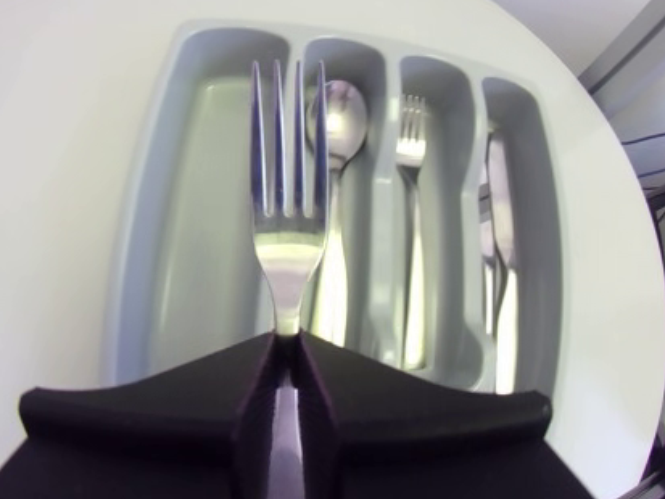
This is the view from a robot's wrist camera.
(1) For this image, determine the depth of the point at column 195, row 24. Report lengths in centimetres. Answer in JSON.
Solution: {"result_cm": 20.7}
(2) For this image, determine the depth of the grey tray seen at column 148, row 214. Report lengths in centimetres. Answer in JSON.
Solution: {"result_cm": 19.5}
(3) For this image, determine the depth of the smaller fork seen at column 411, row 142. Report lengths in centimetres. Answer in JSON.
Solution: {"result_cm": 24.9}
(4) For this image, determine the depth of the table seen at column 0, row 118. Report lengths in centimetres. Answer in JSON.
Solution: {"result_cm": 22.4}
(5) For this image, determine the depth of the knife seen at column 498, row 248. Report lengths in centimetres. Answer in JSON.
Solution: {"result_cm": 25.6}
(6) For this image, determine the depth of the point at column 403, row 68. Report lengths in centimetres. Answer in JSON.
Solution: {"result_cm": 23.4}
